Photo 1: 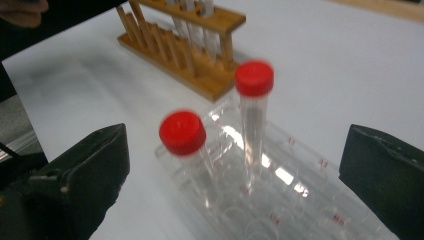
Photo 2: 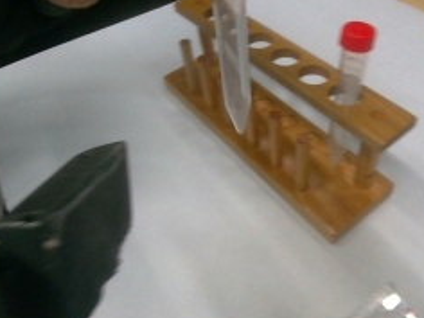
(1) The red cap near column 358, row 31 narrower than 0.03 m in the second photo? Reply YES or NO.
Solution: YES.
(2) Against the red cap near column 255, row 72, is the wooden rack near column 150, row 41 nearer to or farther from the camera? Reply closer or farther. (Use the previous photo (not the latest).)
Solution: farther
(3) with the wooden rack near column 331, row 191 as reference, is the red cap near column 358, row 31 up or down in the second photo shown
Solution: up
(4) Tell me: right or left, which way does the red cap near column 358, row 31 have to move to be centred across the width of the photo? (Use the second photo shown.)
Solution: left
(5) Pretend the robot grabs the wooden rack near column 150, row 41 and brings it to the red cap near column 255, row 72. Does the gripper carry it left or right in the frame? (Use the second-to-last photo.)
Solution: right
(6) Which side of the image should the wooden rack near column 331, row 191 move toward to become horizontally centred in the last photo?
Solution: left
